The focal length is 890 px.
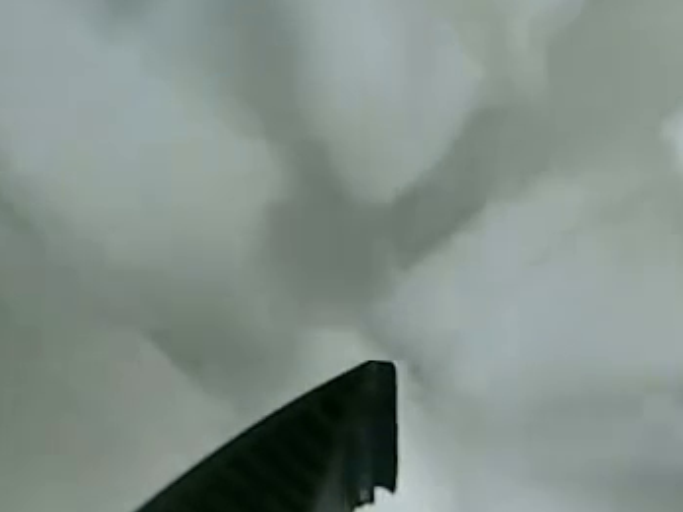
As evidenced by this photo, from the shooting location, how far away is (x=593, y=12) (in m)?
0.134

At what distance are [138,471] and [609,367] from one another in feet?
0.265

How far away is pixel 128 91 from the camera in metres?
0.139

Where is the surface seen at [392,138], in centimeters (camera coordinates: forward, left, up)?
(14.0, -0.8, 1.9)

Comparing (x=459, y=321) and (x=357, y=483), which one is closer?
(x=357, y=483)

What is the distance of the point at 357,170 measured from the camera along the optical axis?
14.2 centimetres

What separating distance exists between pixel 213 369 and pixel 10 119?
4.9 cm

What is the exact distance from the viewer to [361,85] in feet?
0.452

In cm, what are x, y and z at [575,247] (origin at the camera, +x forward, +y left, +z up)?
(14.4, -3.9, 0.1)

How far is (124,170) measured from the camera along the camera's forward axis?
0.464 feet

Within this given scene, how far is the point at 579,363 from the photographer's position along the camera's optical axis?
14.6cm

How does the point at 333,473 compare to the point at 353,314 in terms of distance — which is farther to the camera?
the point at 353,314

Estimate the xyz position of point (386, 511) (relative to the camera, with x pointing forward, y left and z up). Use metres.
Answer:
(0.153, -0.008, -0.044)

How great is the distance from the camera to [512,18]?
0.135m

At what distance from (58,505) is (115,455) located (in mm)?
13

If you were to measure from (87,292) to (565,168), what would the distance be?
79 mm

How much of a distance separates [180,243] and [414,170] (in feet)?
0.127

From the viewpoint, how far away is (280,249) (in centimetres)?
14.6

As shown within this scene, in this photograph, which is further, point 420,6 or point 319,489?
point 420,6

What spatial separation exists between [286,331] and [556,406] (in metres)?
0.047

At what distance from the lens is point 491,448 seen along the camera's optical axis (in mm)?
150
